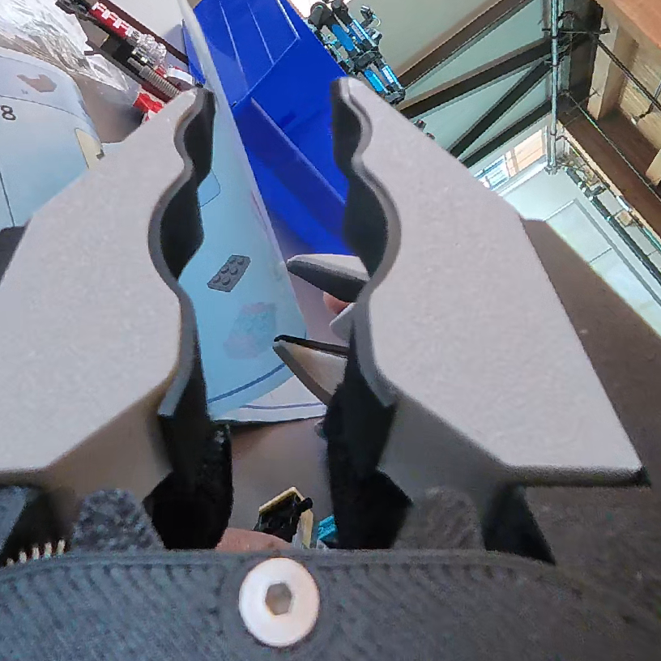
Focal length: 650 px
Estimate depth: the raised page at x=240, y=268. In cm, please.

Approximately 19.9 cm.

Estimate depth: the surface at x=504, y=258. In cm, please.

Approximately 9.1 cm.

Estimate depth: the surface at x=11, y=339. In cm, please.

Approximately 7.7 cm.

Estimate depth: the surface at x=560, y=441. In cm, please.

Approximately 7.3 cm.

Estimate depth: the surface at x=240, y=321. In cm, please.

Approximately 20.9 cm.

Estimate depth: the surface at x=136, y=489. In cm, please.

Approximately 7.6 cm.

